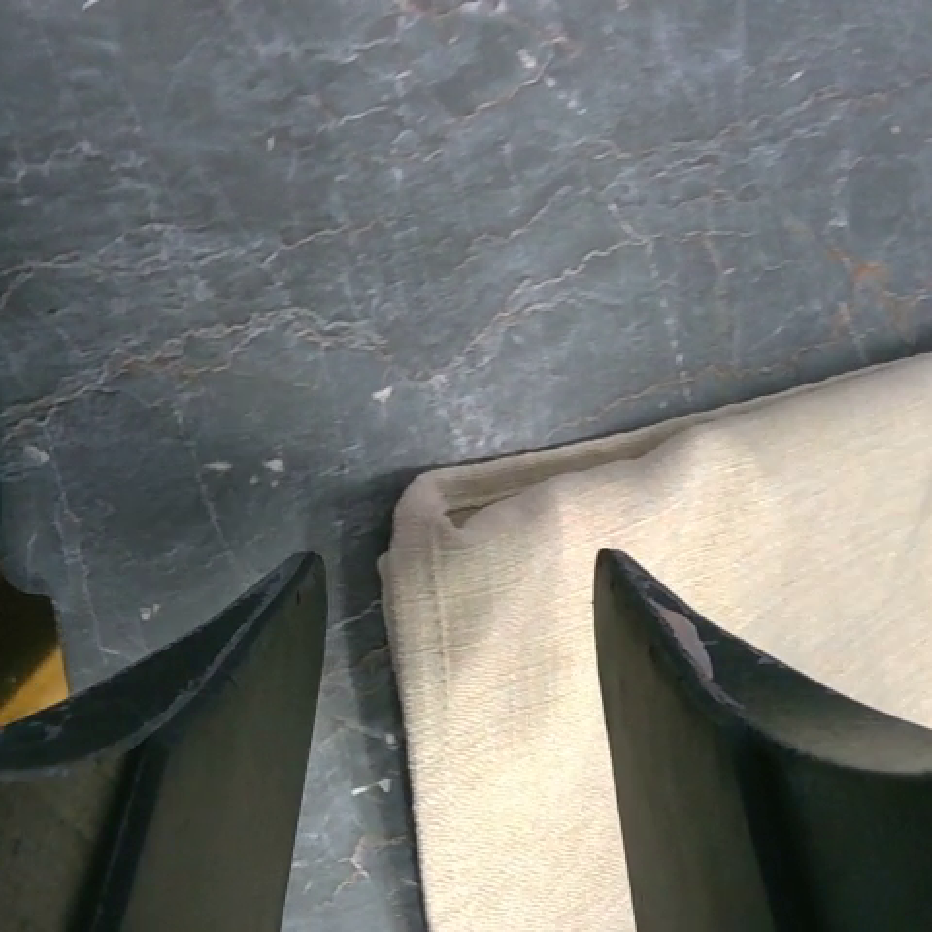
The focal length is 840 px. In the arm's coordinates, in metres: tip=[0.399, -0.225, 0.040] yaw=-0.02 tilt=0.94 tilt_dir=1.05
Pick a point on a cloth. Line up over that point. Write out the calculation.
Cloth: at (812, 503)
Spot straight below the gripper: (420, 561)
Error right in the picture ≈ 0.124 m
Error up in the picture ≈ 0.001 m
Picture right, in the arm's axes = (cos(yaw), sin(yaw)) = (cos(-0.02), sin(-0.02)) = (1.000, -0.020)
Picture up, in the arm's axes = (-sin(yaw), cos(yaw)) = (0.020, 1.000)
Move = error right · picture right + error up · picture up = 0.124 · (1.000, -0.020) + 0.001 · (0.020, 1.000) = (0.124, -0.001) m
New position = tip + move = (0.399, -0.225) + (0.124, -0.001) = (0.523, -0.226) m
Distance to move = √(0.124² + (-0.001)²) = 0.124 m
Lined up before moving (within 0.02 m)? 0.124 ≥ 0.02, so no
